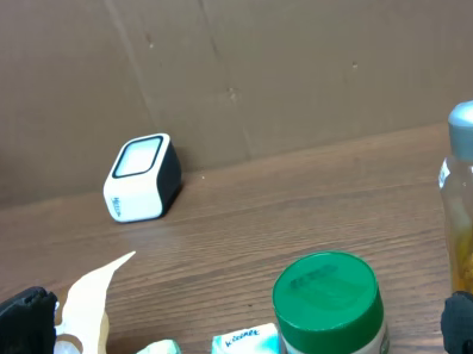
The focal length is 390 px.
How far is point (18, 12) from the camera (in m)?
0.611
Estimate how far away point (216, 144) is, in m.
0.659
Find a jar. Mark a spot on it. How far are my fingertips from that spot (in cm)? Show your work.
Where the fingertips would meet: pixel (257, 309), depth ≈ 9.5 cm
Jar: pixel (328, 311), depth ≈ 22.0 cm
Forward = object depth - fingertip depth = 22.0 - 9.5 = 12.5 cm
Right of the fingertips ≈ 4.0 cm
Down from the fingertips ≈ 4.7 cm
Distance = sqrt(forward^2 + right^2 + down^2) = sqrt(12.5^2 + 4.0^2 + 4.7^2) = 13.9 cm
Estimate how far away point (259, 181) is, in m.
0.575
